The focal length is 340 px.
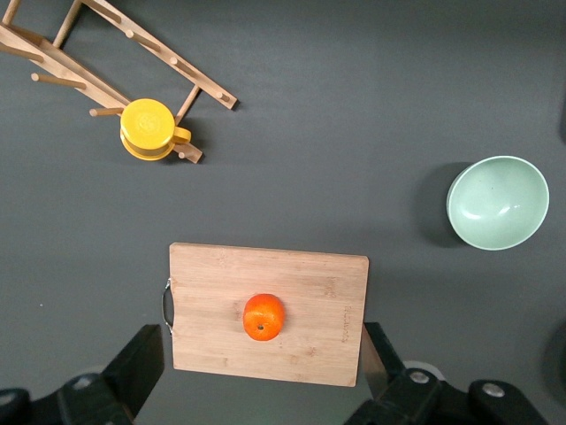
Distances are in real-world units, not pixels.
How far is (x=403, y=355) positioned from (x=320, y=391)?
0.538ft

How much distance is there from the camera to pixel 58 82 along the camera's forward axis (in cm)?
43.2

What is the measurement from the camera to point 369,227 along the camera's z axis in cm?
55.4

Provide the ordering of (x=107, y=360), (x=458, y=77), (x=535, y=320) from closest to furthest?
(x=458, y=77) < (x=535, y=320) < (x=107, y=360)

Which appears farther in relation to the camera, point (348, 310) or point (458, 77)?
point (348, 310)

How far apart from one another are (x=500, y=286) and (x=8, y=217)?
2.799 feet

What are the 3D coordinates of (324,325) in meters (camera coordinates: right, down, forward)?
(0.065, 0.185, 0.580)

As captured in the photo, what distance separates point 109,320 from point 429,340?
1.888ft

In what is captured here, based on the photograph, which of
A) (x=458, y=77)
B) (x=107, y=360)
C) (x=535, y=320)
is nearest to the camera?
(x=458, y=77)

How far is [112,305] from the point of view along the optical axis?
0.623 meters

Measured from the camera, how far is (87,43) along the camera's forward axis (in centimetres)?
53.2

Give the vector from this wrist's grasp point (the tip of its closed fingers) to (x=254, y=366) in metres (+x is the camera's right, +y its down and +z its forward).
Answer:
(-0.046, 0.205, 0.445)

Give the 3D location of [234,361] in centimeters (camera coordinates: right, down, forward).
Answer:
(-9.1, 26.0, 61.0)

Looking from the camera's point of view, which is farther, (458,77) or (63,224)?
(63,224)

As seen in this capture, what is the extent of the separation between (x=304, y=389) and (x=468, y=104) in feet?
1.799

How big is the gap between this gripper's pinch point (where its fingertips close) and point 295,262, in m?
0.398

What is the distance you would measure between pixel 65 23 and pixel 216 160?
0.306 metres

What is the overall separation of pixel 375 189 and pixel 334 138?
103 millimetres

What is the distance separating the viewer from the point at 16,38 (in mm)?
470

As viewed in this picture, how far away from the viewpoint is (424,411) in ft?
0.297

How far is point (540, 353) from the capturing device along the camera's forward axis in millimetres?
573

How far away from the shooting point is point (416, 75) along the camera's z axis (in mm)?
503

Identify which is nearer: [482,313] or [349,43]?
[349,43]

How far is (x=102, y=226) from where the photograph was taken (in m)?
0.593

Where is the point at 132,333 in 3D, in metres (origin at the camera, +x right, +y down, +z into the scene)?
(-0.284, 0.217, 0.631)

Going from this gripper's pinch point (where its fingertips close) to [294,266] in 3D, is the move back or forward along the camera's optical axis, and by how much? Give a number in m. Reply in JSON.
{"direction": "forward", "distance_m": 0.399}

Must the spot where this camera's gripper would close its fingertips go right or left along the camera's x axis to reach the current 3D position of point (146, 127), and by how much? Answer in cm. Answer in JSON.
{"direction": "left", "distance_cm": 17.1}
